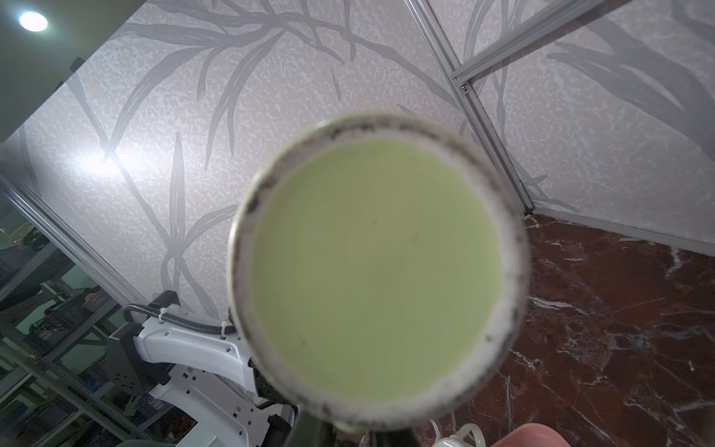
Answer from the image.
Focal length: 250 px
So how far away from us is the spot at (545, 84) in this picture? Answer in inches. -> 18.1 in.
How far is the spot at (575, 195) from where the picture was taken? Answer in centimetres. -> 56.1 cm.
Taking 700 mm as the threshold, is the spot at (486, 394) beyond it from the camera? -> No.
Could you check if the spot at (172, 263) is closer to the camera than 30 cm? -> No.
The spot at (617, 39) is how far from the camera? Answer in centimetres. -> 33.7 cm.
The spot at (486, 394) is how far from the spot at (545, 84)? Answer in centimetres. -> 51.7 cm.
